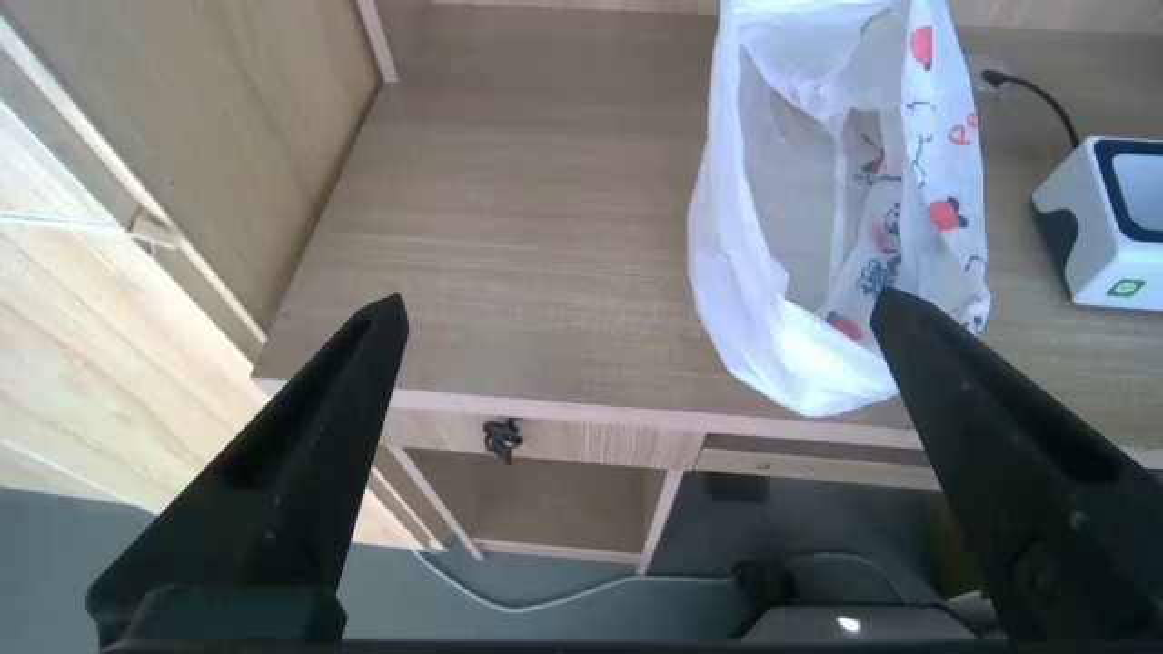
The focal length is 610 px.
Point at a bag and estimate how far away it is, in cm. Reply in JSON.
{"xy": [838, 215], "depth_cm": 46.6}
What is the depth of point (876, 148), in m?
0.493
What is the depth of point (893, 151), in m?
0.458
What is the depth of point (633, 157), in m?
0.509
